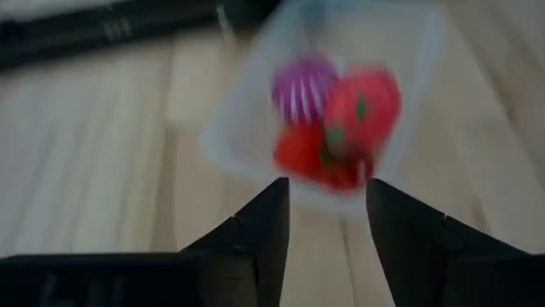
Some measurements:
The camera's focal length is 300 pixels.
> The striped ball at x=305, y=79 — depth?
Looks like 21.7 cm.
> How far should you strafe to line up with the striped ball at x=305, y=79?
0.7 cm left, approximately.
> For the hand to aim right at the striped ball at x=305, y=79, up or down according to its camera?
In the picture, up.
